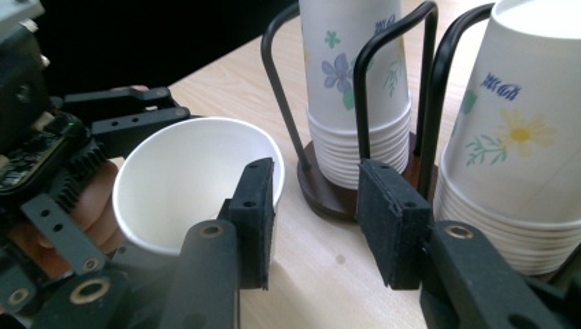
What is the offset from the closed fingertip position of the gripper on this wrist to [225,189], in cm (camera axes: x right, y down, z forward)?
(-4.6, 0.8, 5.8)

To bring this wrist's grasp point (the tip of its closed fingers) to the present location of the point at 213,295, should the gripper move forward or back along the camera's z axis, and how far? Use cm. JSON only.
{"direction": "back", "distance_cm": 6.1}

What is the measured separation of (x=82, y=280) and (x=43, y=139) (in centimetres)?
11.4

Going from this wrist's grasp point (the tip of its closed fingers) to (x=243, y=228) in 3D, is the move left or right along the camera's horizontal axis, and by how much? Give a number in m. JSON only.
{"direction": "left", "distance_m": 0.021}

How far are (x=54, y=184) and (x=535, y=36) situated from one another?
19.6cm

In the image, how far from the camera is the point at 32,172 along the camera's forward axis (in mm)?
127

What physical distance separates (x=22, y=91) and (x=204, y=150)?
0.270 feet

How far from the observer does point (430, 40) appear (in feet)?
0.572

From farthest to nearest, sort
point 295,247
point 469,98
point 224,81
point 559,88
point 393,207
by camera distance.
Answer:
point 224,81 → point 295,247 → point 469,98 → point 559,88 → point 393,207

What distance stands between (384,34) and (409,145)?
12.8 centimetres

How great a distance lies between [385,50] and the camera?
15.8 cm

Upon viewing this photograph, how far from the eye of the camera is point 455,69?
1.060 ft

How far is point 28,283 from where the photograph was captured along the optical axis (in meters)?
0.103

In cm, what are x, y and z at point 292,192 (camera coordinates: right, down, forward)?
(0.2, 2.4, 25.4)

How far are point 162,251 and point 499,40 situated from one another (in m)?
0.140

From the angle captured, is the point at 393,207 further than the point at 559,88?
No

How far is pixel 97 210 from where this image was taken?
15.4 centimetres

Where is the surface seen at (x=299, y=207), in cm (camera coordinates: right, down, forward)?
(0.7, 3.5, 24.1)

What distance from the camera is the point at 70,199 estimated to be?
136 millimetres

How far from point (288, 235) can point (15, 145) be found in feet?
0.540

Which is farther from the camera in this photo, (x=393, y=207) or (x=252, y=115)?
(x=252, y=115)

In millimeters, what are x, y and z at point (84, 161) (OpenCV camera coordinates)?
(-102, -1, 147)

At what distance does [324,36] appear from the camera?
15.6 cm

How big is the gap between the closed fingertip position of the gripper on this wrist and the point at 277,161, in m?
0.029

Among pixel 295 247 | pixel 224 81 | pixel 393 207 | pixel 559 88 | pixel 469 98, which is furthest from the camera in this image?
pixel 224 81

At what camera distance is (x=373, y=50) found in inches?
5.34
